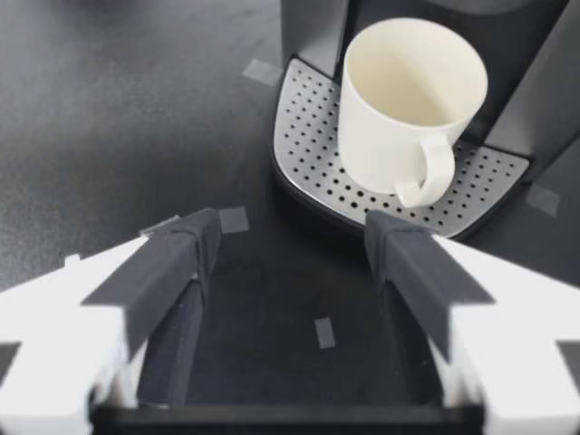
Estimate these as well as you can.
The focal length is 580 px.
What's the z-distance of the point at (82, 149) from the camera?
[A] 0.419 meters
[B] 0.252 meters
[A] 0.419 meters
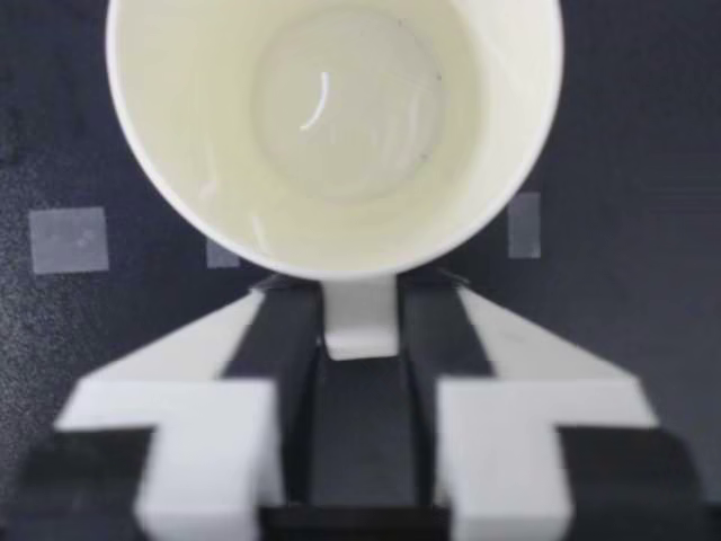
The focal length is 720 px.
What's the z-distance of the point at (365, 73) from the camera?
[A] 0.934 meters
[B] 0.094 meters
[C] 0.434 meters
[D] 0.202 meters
[D] 0.202 meters
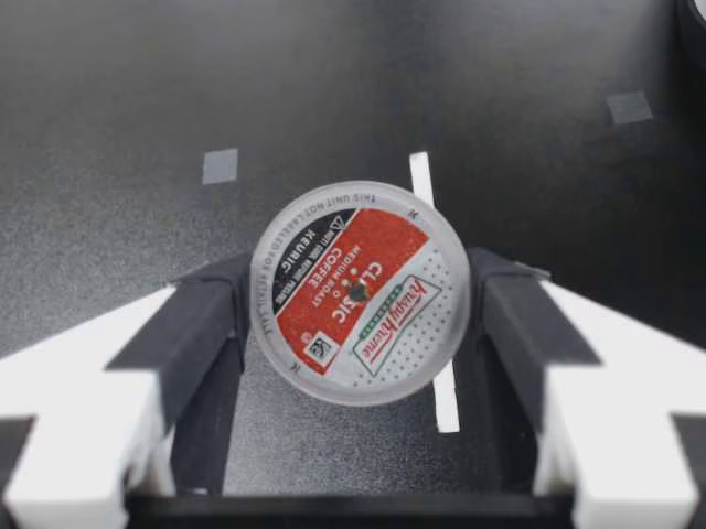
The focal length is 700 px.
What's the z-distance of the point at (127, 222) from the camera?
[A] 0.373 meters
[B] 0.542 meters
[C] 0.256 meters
[A] 0.373 meters
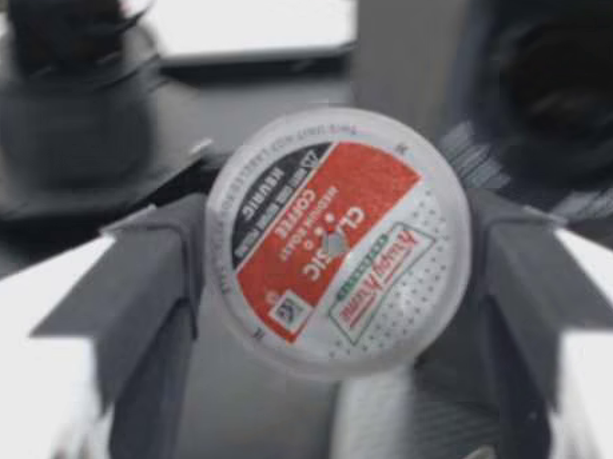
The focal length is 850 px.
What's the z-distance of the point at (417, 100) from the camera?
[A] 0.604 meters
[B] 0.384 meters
[B] 0.384 meters
